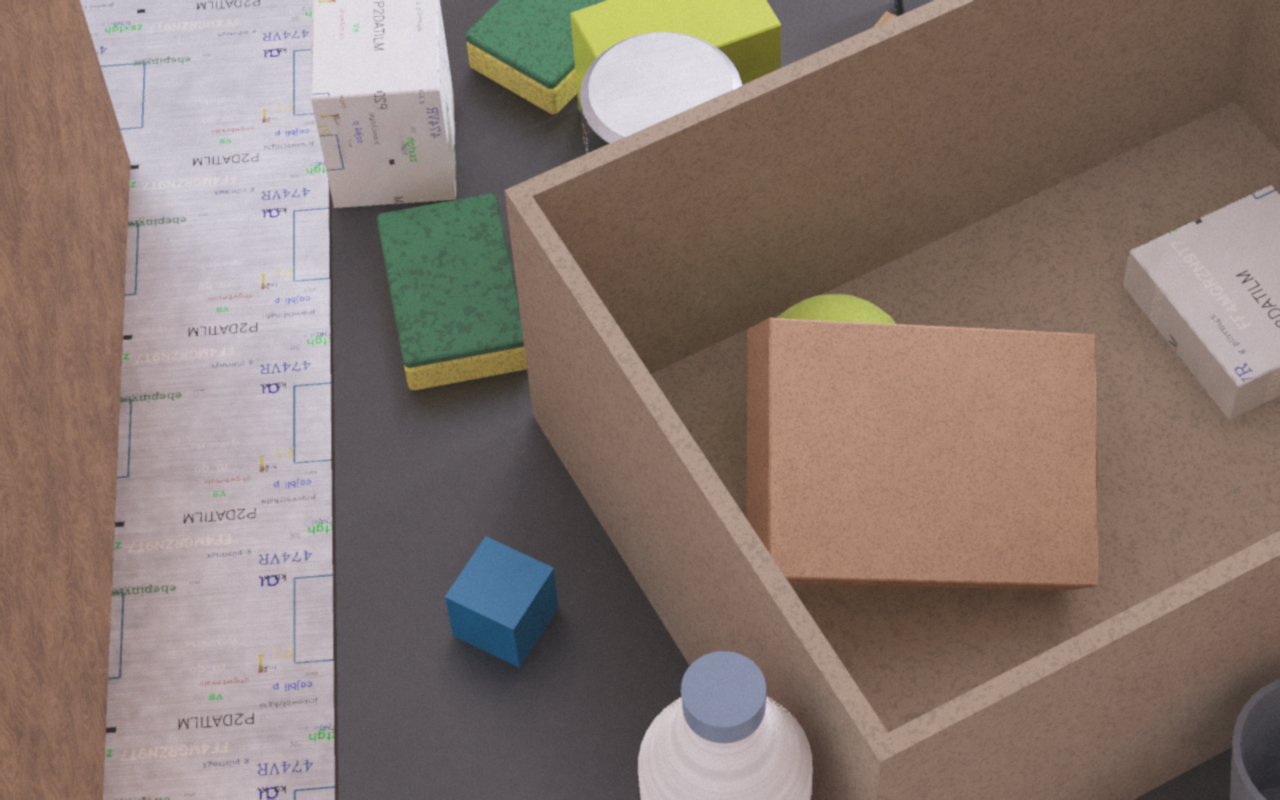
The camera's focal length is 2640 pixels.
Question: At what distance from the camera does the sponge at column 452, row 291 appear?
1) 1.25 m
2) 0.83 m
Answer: 1)

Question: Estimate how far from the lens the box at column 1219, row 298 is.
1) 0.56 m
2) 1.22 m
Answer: 2)

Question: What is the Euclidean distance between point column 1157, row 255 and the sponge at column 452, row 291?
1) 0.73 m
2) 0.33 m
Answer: 2)

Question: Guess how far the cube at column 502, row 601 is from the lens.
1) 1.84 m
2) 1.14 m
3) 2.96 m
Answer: 2)

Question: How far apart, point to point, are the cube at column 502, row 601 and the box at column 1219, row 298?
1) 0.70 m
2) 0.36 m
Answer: 2)

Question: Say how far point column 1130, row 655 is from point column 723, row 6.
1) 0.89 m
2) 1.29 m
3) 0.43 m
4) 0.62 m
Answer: 3)

